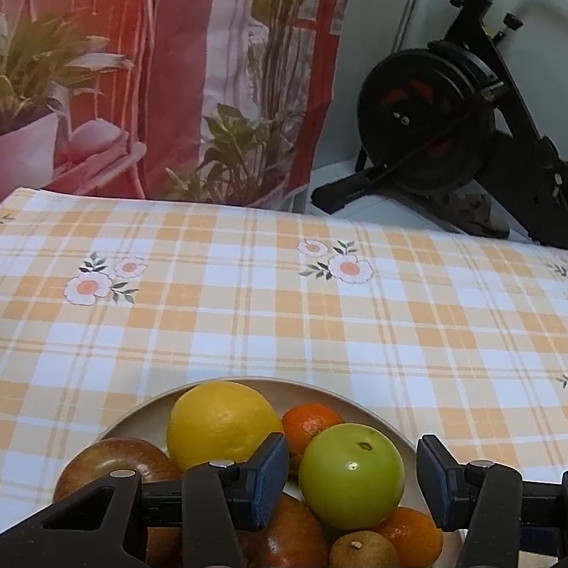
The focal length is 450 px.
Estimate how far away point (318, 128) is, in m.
0.953
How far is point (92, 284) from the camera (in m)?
0.306
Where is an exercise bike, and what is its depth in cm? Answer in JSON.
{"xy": [432, 138], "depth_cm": 126.0}
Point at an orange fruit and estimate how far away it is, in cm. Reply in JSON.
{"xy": [412, 531], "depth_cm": 19.5}
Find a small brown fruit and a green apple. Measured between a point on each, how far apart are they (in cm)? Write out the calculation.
Small brown fruit: pixel (361, 551), depth ≈ 16.8 cm
Green apple: pixel (351, 469), depth ≈ 18.2 cm
Offset in the image plane ≈ 3.2 cm
Depth offset = 18.2 − 16.8 = 1.4 cm
Total distance = √(offset in the image plane² + depth offset²) = √(3.2² + 1.4²) = 3.5 cm
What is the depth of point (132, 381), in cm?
25.9
